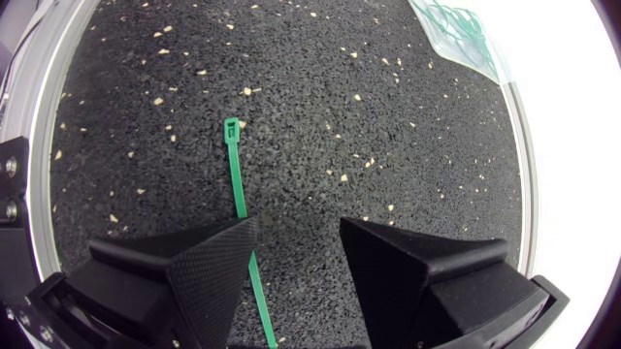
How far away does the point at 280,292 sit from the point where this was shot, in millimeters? Roughly 115 millimeters from the viewpoint.
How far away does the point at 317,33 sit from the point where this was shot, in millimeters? 151 millimeters.
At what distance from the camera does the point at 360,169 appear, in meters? About 0.142 meters.
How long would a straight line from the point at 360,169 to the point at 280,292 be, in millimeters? Roughly 93 millimeters in a straight line.
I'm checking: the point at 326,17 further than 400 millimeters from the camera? nope
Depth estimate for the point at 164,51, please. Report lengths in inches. Estimated at 4.5 inches.
